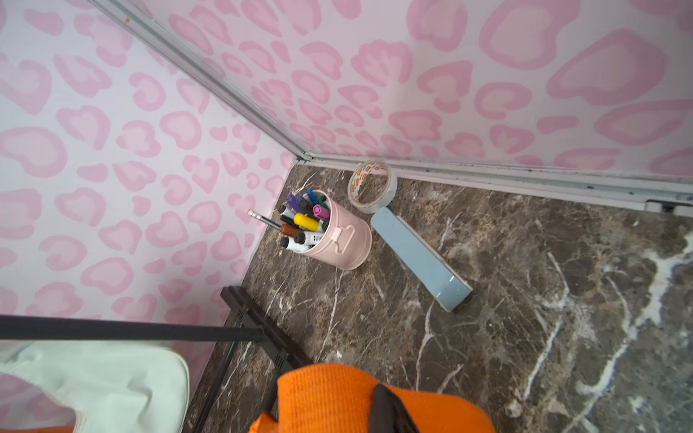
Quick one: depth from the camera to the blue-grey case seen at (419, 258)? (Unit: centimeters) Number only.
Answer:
35.5
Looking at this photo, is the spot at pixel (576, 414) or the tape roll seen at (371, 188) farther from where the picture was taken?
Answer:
tape roll seen at (371, 188)
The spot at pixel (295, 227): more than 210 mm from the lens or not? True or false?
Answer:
True
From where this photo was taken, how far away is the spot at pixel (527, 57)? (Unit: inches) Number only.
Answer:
8.9
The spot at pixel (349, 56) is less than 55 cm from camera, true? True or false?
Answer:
True
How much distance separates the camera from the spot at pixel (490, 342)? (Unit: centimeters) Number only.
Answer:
28.4
